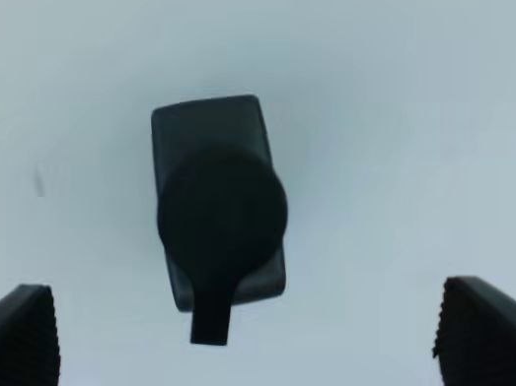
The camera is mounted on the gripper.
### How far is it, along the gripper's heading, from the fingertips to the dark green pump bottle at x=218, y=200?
1.0in.

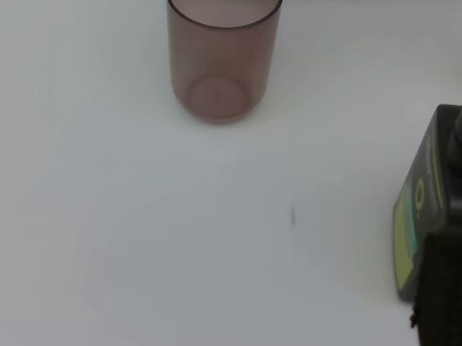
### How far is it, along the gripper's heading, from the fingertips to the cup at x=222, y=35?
10.7in.

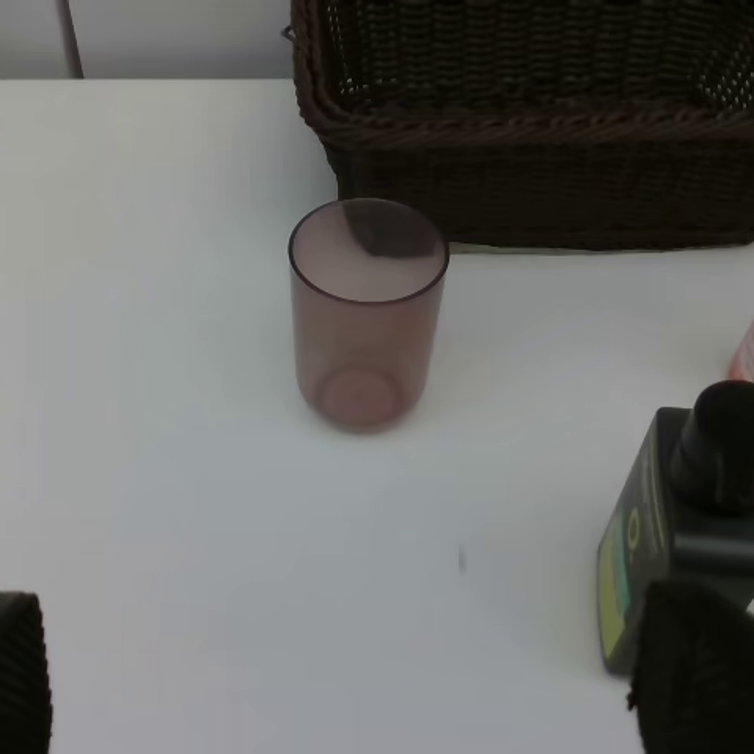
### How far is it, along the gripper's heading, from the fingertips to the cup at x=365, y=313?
10.7in.

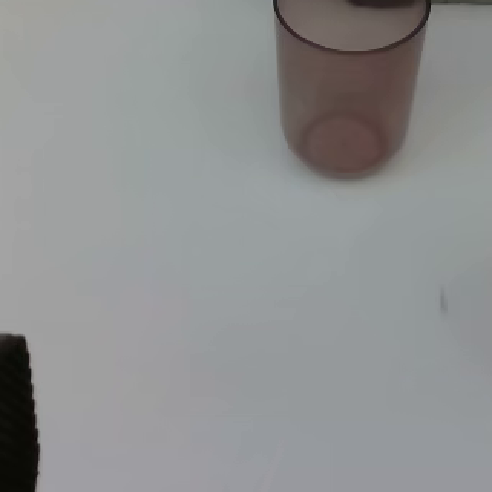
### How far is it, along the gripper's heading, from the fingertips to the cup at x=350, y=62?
10.7in.

